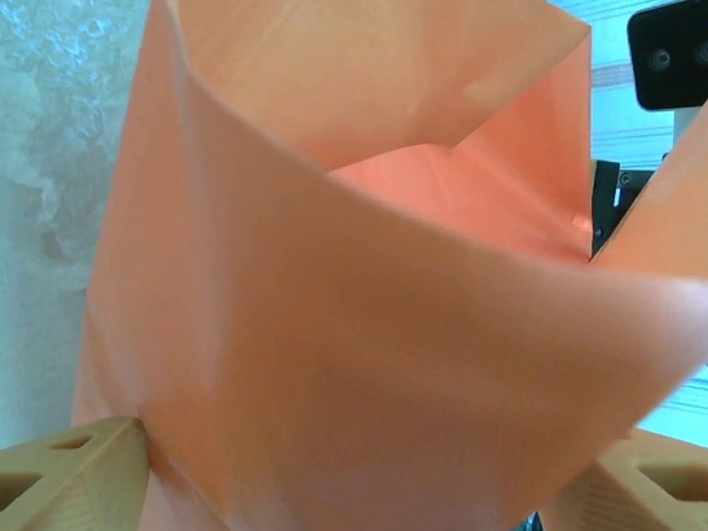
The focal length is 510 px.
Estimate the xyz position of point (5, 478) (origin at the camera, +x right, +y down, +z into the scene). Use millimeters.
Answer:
(-50, 31, 71)

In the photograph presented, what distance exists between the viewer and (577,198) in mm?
211

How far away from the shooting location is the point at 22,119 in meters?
0.160

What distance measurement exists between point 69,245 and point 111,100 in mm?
57

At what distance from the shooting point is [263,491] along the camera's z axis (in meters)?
0.075

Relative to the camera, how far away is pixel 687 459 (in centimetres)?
7.4

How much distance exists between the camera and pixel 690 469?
74 millimetres

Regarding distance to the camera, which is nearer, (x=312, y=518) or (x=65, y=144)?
(x=312, y=518)

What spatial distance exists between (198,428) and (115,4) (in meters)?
0.177

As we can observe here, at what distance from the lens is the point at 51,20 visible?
16.5 cm

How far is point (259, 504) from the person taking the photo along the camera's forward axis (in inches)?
2.96

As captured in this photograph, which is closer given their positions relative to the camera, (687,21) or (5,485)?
(5,485)

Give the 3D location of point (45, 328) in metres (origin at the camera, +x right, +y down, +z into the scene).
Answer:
(-0.108, 0.022, 0.171)

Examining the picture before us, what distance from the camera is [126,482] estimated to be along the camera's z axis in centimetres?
8.5

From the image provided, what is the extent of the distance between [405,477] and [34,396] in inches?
6.15

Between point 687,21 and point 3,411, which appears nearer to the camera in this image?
point 3,411

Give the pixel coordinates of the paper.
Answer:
(347, 330)
